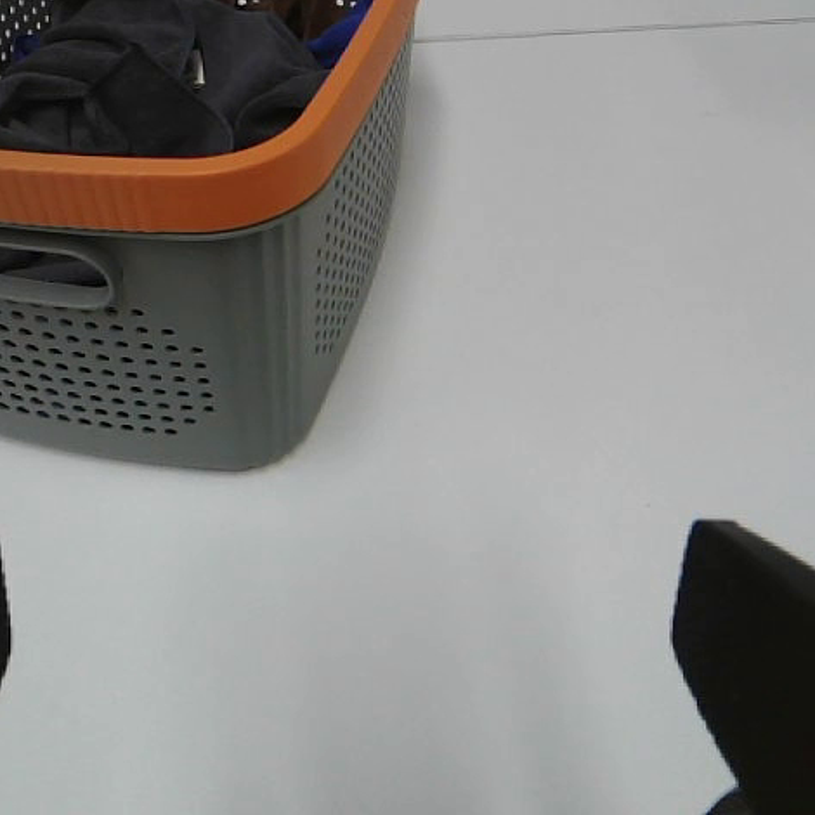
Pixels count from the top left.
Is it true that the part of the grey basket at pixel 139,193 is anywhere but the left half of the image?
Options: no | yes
no
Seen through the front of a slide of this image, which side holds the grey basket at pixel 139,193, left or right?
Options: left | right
left
